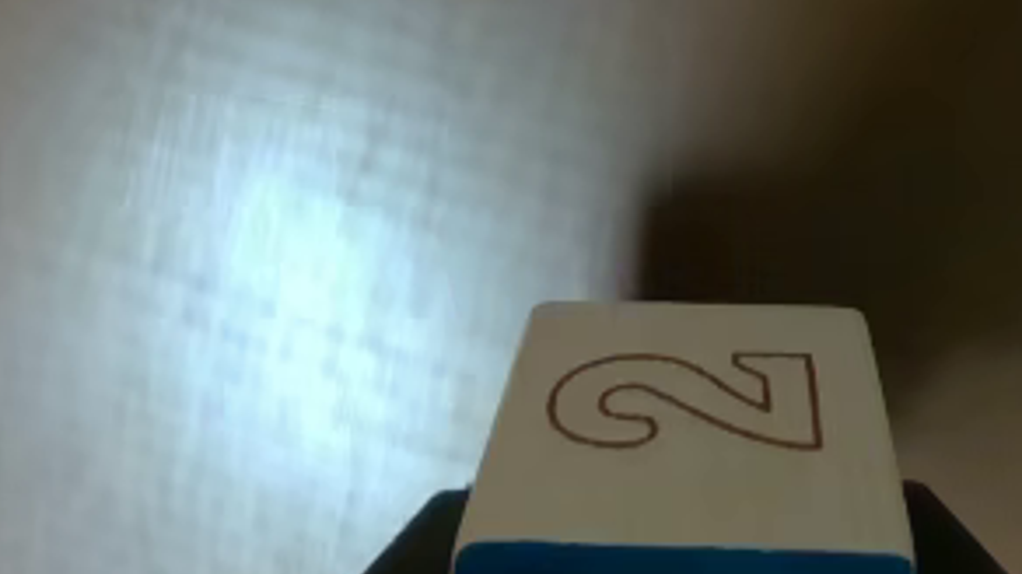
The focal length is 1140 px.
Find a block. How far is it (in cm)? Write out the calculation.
Position in the image: (684, 547)
Edges: (456, 549), (908, 549)
Apparent size = 908 − 456 = 452 px
Real size ≈ 2.9 cm
Distance from the camera = focal length × real size ÷ apparent size = 1140 × 2.9 ÷ 452 = 7.3 cm
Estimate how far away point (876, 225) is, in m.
0.110
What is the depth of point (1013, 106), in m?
0.106
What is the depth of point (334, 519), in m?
0.127
